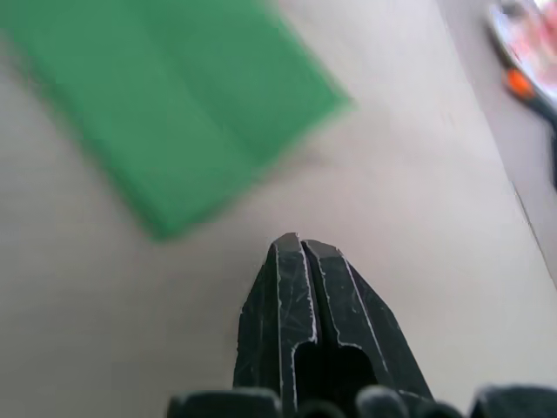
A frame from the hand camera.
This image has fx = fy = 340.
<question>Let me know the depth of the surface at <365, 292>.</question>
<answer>6.8 centimeters</answer>
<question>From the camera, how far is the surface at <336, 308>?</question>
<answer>6.4 centimeters</answer>
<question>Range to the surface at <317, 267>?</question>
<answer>7.3 centimeters</answer>
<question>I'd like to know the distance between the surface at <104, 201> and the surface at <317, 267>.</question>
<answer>5.9 centimeters</answer>
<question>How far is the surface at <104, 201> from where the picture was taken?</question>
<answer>9.1 centimeters</answer>
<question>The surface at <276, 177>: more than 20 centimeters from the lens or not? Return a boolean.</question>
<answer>false</answer>
